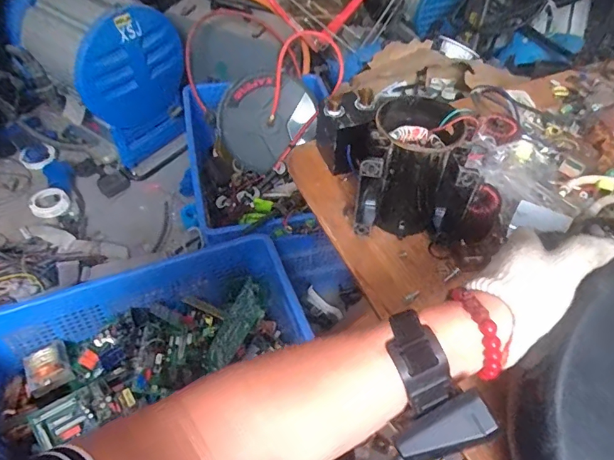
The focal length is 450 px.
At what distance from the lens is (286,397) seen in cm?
31.6

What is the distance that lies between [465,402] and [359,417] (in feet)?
0.246

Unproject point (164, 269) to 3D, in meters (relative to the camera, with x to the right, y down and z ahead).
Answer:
(-0.299, 0.083, 0.974)

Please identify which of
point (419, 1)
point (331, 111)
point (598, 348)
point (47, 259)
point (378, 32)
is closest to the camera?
point (598, 348)

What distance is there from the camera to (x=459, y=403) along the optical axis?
30.5 centimetres

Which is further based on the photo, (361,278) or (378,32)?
(378,32)

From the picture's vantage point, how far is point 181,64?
1.508 metres

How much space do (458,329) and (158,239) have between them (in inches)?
48.40

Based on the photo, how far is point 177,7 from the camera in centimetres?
156.9

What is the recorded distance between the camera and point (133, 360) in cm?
90.0

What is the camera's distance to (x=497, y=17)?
153.9 centimetres

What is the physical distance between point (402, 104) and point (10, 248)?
122.5 centimetres

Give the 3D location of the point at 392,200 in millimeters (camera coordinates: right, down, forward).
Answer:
(102, -34, 525)

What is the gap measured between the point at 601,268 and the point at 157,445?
33.9 cm

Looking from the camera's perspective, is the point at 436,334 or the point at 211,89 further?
the point at 211,89

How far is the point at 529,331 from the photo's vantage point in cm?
32.1

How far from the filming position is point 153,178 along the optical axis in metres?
1.537

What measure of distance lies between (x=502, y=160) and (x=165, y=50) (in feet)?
3.845

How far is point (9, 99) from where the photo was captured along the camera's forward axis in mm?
1319

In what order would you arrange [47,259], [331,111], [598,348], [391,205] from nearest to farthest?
[598,348], [391,205], [331,111], [47,259]

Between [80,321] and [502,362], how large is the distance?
2.897 ft

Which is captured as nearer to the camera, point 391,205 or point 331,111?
point 391,205

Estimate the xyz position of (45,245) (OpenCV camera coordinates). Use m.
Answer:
(-0.733, 0.045, 1.321)
